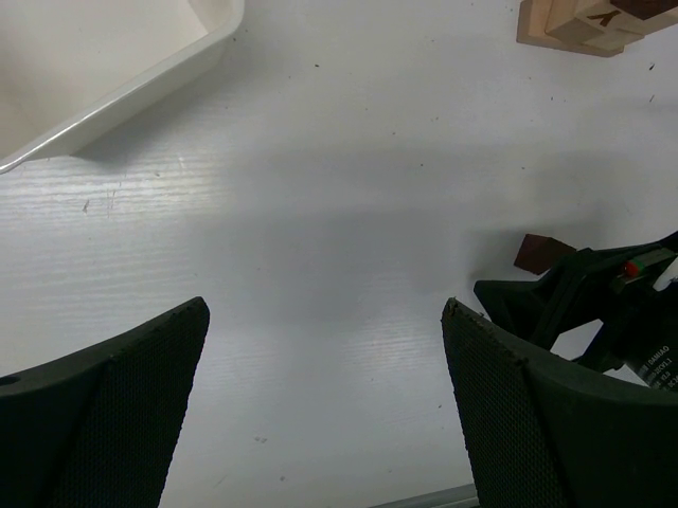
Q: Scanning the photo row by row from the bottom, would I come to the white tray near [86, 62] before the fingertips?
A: No.
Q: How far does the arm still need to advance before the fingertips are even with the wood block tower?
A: Close to 22.7 cm.
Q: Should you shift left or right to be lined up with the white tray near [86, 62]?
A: From what I can see, left.
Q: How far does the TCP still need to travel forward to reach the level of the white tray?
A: 17.0 cm more.
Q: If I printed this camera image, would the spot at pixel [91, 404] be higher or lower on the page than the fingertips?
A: The spot at pixel [91, 404] is lower in the camera image.
